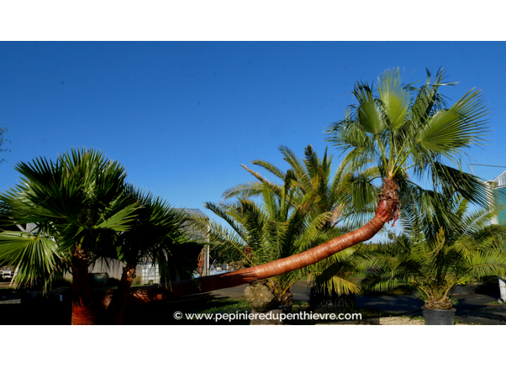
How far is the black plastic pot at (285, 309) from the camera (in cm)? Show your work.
Edge pixels: (277, 308), (292, 306)
Physical size ~ 36.6 cm
Size in pixels = sqrt((292 - 277)**2 + (308 - 306)**2) = 15 px
Focal length ~ 330 px
Distance from the camera = focal length * physical size / size in pixels = 330 * 36.6 / 15 = 805.2 cm
